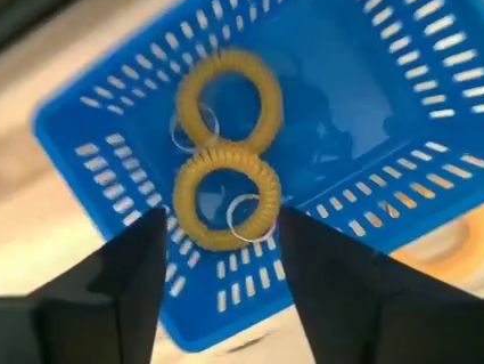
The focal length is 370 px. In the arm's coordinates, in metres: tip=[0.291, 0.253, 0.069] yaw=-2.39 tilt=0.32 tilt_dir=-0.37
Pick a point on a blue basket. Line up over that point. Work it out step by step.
Blue basket: pixel (360, 124)
Going straight down, the gripper lands at: (234, 190)
Offset right in the image ≈ 0.059 m
Offset up in the image ≈ 0.032 m
Image right, in the arm's axes = (cos(yaw), sin(yaw)) = (cos(-2.39), sin(-2.39)) = (-0.731, -0.683)
Image up, in the arm's axes = (-sin(yaw), cos(yaw)) = (0.683, -0.731)
Move = offset right × image right + offset up × image up = 0.059 × (-0.731, -0.683) + 0.032 × (0.683, -0.731) = (-0.021, -0.064) m
Goal = tip + move = (0.291, 0.253) + (-0.021, -0.064) = (0.270, 0.189) m
Distance to move = √((-0.021)² + (-0.064)²) = 0.067 m
Lined up to begin with (within 0.02 m)? 0.067 ≥ 0.02, so no
